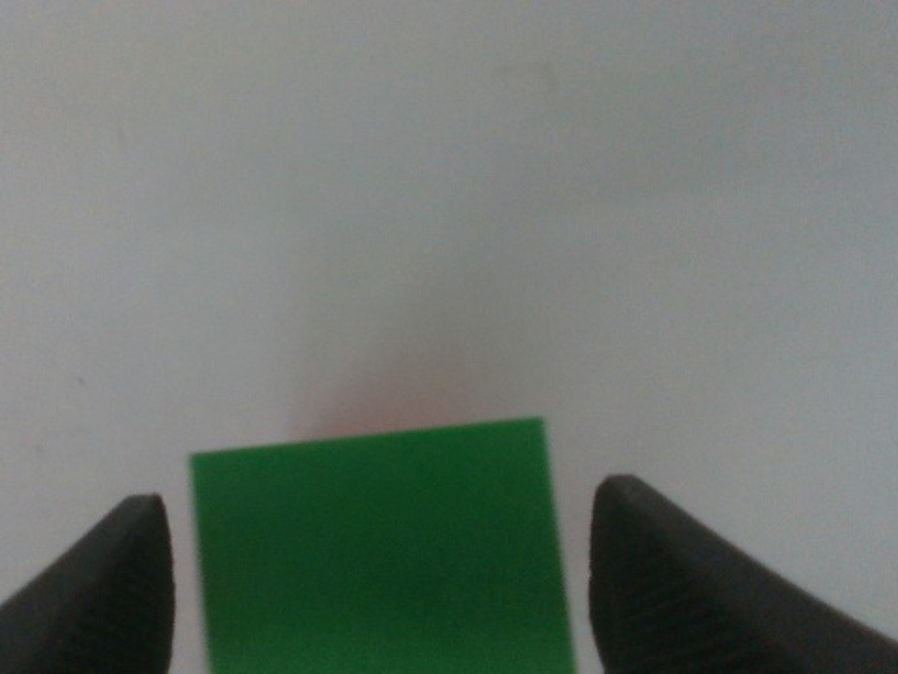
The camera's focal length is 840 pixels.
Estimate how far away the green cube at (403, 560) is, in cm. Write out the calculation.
True size: about 5.3 cm
Opposite edges: (201, 582), (559, 544)
Size in the image = sqrt((559 - 201)^2 + (582 - 544)^2) = 360 px
Distance = focal length * true size / size in the image = 840 * 5.3 / 360 = 12.4 cm
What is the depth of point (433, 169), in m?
0.220
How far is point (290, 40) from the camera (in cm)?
22.5
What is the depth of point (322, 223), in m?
0.219
